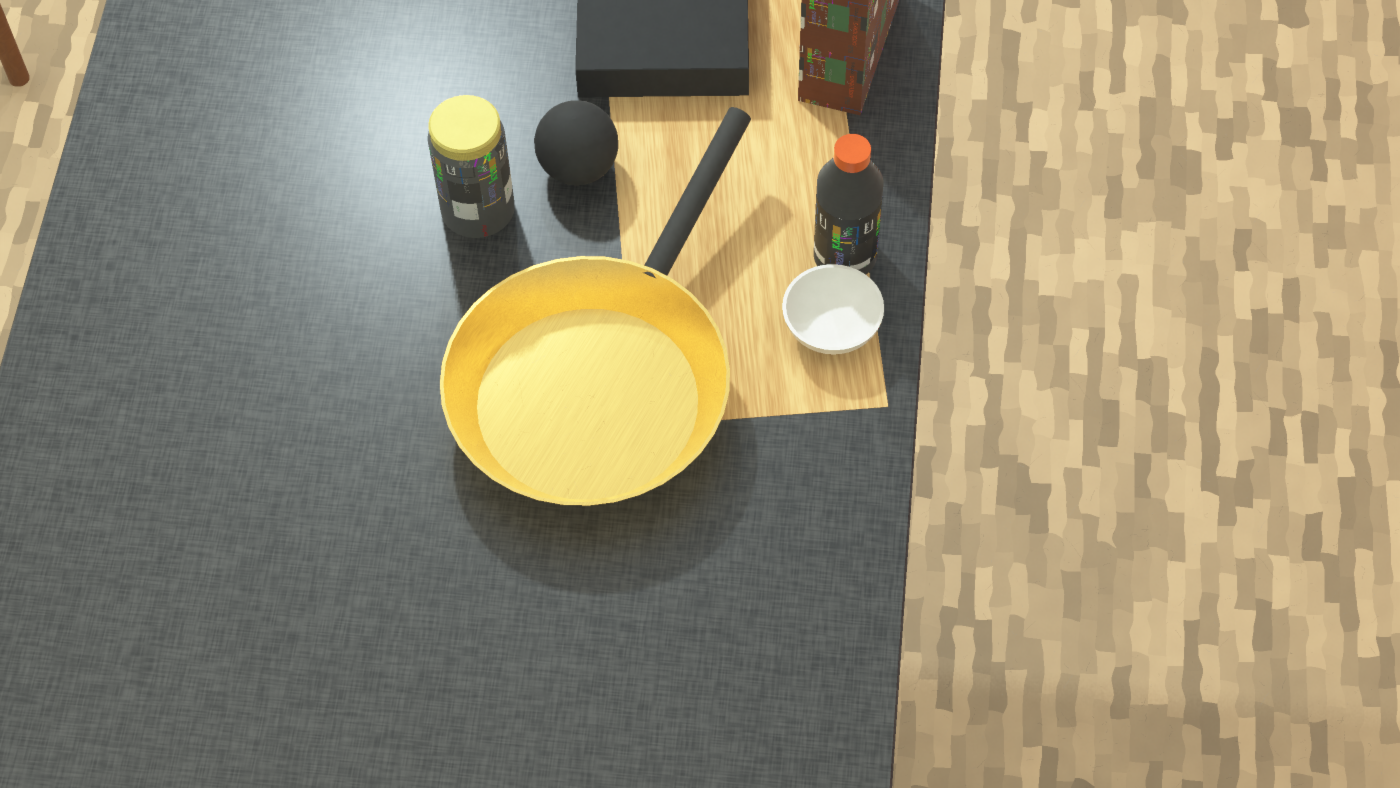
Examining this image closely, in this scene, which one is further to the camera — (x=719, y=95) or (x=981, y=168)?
(x=981, y=168)

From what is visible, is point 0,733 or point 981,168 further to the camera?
point 981,168

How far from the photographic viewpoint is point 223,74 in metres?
2.238

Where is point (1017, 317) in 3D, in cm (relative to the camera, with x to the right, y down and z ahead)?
(40.2, -9.7, 308.6)

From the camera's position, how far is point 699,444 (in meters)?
1.991

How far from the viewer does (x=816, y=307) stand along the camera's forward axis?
2.096 m

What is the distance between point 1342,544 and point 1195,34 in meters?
0.781

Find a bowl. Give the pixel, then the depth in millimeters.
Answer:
[833, 309], 2095 millimeters

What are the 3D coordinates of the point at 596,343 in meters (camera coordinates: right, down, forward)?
(-0.088, -0.043, 2.081)

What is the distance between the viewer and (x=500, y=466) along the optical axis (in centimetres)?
201.9

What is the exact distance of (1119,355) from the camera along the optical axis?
10.027 feet

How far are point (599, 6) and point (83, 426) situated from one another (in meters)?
0.596

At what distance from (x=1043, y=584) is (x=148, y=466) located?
4.056ft

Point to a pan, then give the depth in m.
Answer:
[593,366], 2.069 m

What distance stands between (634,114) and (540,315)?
0.232 meters

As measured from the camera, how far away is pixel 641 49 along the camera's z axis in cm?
219.4

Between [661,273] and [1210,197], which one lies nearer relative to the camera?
[661,273]

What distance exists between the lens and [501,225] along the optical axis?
2.135 m

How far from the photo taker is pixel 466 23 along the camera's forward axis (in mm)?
2264
